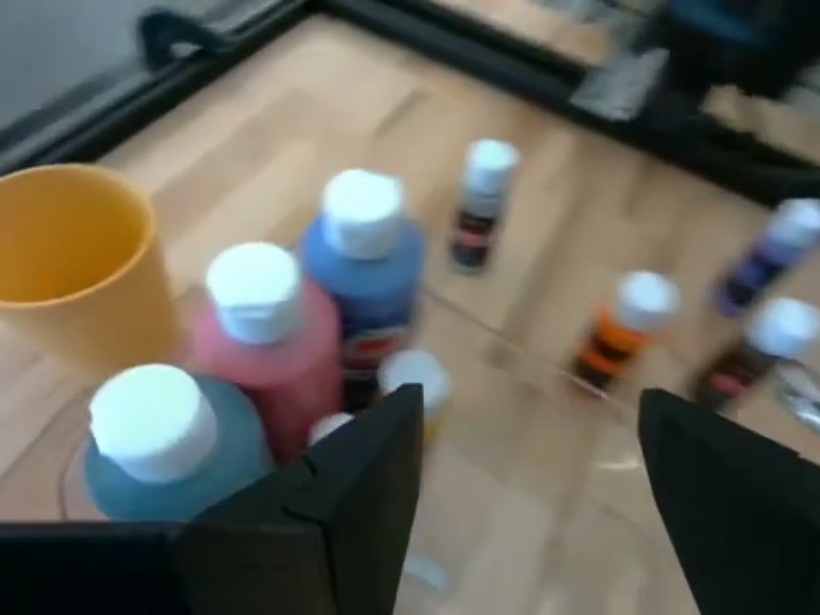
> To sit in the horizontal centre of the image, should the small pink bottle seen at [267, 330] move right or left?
right
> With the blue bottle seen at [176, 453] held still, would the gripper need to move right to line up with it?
no
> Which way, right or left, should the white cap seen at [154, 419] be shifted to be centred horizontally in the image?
right
